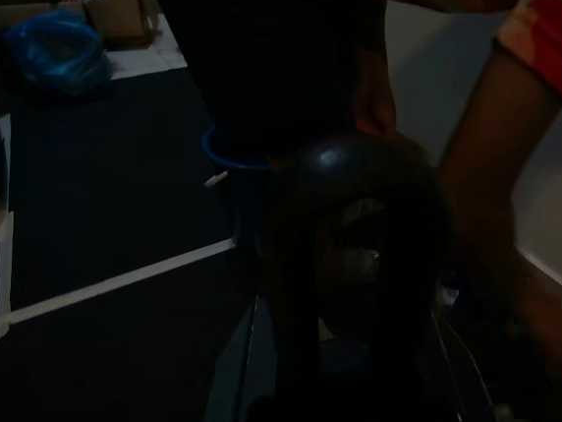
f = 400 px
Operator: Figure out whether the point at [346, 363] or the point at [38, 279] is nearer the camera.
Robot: the point at [346, 363]
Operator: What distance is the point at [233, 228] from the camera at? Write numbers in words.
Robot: ninety-nine centimetres
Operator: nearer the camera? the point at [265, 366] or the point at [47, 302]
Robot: the point at [265, 366]
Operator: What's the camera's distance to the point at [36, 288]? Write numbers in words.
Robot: eighty-eight centimetres
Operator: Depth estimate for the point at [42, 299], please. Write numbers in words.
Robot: eighty-six centimetres
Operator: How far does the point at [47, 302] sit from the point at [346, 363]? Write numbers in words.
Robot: ninety-five centimetres
